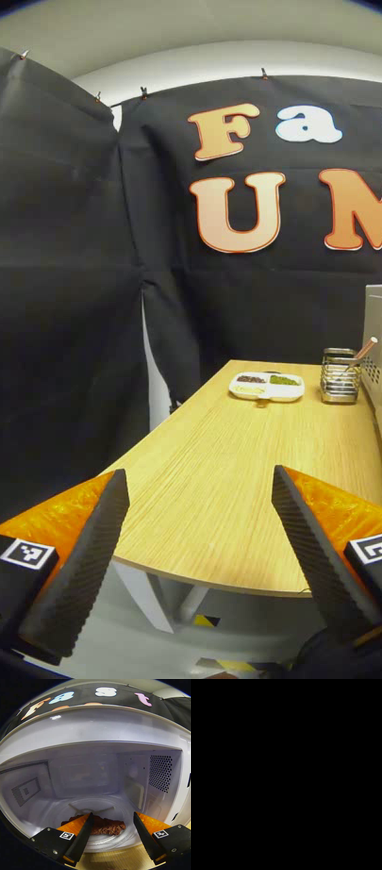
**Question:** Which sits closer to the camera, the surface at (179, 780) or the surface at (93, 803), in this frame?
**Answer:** Looks like the surface at (179, 780).

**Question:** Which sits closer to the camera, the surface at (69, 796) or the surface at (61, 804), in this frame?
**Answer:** Looks like the surface at (61, 804).

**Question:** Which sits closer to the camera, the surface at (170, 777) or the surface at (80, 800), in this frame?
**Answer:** Looks like the surface at (170, 777).

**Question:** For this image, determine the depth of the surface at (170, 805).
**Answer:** About 79 millimetres from the camera.

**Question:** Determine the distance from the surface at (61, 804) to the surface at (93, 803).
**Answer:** It's about 111 millimetres.

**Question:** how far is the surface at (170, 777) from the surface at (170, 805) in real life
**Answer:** 49 millimetres

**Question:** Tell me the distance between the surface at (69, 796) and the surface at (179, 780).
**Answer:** I get 315 millimetres.

